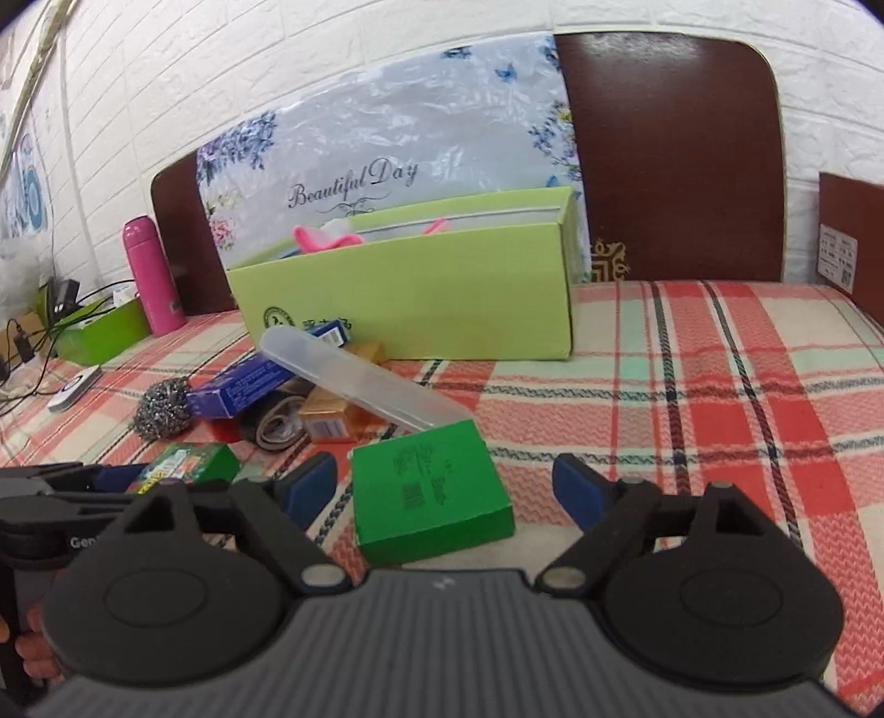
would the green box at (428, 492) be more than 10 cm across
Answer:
No
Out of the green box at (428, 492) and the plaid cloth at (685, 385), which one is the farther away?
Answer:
The plaid cloth
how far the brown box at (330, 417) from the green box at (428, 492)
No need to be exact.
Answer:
10 cm
